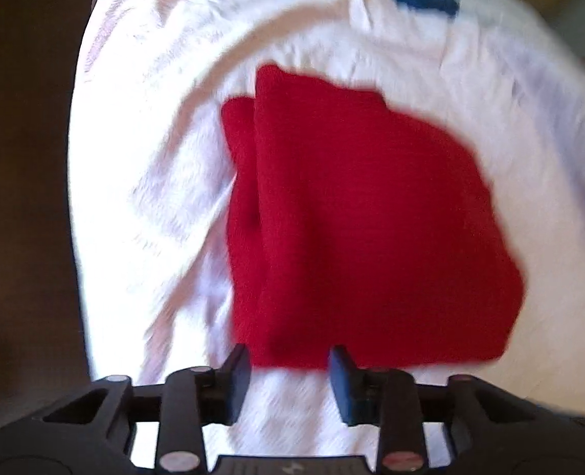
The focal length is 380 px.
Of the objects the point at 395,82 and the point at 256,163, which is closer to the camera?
the point at 256,163

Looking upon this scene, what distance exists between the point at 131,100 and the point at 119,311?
0.162 meters

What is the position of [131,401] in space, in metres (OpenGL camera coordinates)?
(-0.042, -0.042, -0.085)

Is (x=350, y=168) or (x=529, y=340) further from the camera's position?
(x=529, y=340)

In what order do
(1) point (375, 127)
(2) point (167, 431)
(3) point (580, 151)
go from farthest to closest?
1. (3) point (580, 151)
2. (1) point (375, 127)
3. (2) point (167, 431)

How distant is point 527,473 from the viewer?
47mm

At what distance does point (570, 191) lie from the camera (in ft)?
1.819

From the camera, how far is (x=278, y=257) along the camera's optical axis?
0.653 feet

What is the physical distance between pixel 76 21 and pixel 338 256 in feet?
3.723

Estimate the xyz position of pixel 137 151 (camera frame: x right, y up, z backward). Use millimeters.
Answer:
(-109, 61, -247)

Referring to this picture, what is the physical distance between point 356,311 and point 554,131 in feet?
2.196

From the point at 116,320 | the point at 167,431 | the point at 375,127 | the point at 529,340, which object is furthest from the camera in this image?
the point at 529,340

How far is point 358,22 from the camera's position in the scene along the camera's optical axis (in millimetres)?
442

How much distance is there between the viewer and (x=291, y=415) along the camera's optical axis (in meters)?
0.219

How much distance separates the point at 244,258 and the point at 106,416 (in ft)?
0.511

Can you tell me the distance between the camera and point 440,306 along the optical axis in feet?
0.765

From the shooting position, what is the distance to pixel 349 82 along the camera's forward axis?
0.372 m

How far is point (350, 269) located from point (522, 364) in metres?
0.286

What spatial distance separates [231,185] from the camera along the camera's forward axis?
10.19 inches

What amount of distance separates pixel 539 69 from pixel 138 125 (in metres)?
0.763

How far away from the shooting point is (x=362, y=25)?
0.444 meters

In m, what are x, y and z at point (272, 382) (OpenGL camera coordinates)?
(-0.012, -0.089, -0.222)

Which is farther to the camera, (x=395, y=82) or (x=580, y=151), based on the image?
(x=580, y=151)
